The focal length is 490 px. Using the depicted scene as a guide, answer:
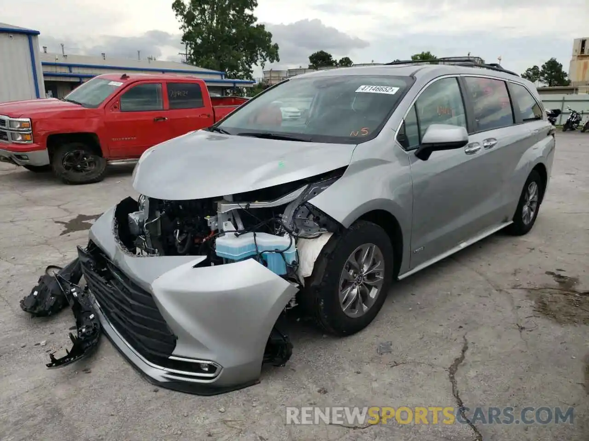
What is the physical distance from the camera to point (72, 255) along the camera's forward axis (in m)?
4.75

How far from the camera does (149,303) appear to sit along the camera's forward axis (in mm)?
2584

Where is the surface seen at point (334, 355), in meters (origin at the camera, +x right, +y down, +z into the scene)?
(0.25, 0.85, 3.07)

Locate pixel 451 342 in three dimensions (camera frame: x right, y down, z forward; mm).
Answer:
(1056, 821, 3271)

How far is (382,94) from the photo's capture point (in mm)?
3633

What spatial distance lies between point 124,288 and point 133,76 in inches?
280

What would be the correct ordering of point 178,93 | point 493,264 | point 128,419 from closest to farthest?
point 128,419
point 493,264
point 178,93

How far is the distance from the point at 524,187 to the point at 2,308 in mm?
4904

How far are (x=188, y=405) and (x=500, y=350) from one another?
2.00m

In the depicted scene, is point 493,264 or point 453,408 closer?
point 453,408

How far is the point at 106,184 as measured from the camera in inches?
331

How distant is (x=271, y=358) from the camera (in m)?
2.76

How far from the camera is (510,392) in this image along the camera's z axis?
273 cm

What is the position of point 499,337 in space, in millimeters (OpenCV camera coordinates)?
(1408, 804, 3344)

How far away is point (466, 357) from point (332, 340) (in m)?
0.86

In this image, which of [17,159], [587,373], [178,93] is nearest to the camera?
[587,373]

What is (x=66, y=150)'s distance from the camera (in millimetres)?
8102

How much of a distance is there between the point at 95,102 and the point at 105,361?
6559 millimetres

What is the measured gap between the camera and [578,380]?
2859mm

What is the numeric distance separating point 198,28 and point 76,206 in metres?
44.7

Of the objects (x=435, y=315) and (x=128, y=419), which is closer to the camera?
(x=128, y=419)

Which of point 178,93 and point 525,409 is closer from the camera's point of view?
point 525,409

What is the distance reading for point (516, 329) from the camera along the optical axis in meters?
3.45
